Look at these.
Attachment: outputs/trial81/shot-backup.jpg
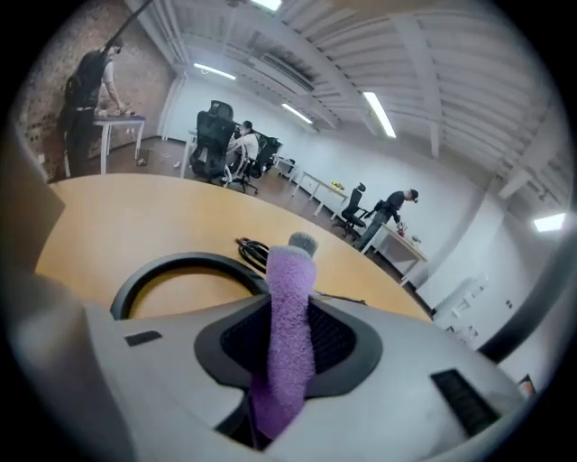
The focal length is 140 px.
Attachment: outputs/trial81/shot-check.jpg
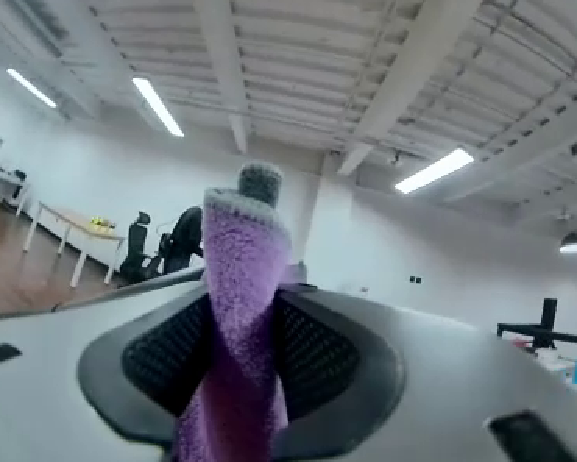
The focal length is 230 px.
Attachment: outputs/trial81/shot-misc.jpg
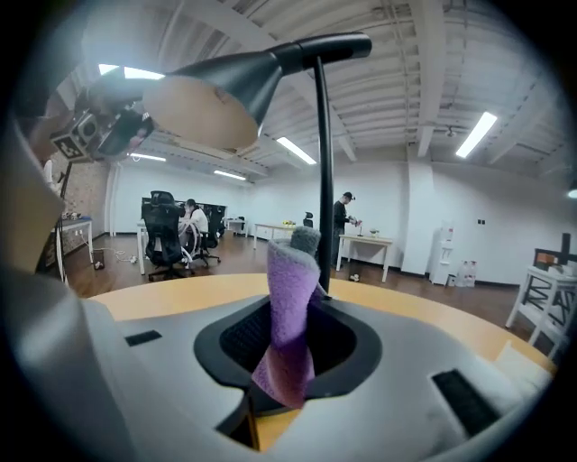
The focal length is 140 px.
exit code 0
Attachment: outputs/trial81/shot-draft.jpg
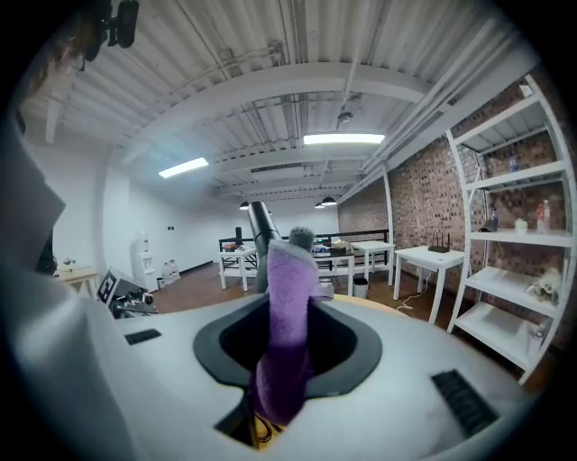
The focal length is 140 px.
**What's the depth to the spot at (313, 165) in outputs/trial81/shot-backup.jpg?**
4.76 m

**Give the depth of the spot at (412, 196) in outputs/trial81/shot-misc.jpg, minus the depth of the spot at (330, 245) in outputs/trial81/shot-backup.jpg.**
1.81 m

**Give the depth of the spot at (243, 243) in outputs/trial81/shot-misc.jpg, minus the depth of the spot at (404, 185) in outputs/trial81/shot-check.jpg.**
1.86 m

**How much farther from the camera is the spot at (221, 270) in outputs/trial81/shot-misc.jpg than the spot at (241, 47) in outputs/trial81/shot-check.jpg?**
0.36 m

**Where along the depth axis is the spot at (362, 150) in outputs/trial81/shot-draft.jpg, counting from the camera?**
2.65 m

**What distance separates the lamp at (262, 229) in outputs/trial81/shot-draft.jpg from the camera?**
0.23 m

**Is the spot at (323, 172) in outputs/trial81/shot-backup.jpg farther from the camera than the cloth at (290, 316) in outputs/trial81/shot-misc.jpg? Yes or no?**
yes

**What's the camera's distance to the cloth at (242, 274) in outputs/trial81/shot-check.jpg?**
0.09 m

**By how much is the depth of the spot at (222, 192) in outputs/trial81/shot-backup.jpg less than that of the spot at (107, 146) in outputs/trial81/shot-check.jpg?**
3.04 m

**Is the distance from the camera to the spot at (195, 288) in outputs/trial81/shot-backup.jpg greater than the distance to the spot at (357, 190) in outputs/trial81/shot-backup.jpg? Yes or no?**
no

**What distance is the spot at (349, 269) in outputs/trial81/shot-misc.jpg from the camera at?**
2.68 m

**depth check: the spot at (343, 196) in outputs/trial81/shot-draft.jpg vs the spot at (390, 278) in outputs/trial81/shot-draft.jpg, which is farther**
the spot at (343, 196) in outputs/trial81/shot-draft.jpg

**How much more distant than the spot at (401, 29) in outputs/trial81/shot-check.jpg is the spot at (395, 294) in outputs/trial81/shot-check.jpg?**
2.18 m

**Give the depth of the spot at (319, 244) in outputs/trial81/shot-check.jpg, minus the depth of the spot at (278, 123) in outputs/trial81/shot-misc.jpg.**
0.87 m

